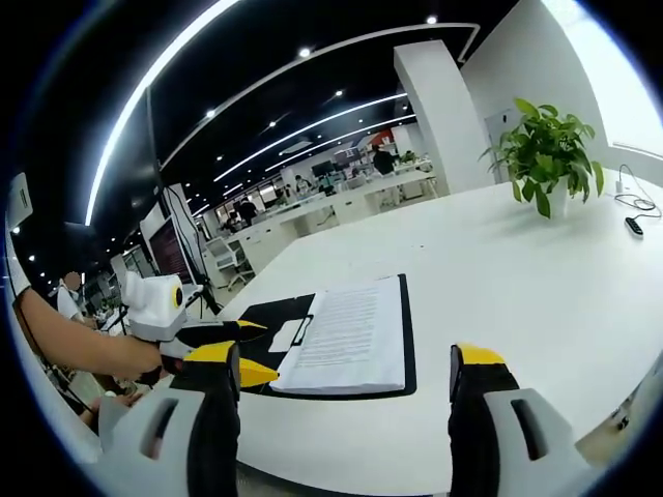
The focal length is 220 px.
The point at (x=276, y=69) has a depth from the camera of 2.1 meters.
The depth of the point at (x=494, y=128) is 2.3 meters.
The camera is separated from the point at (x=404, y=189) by 4.7 meters.
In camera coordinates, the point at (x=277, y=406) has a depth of 0.3 meters.
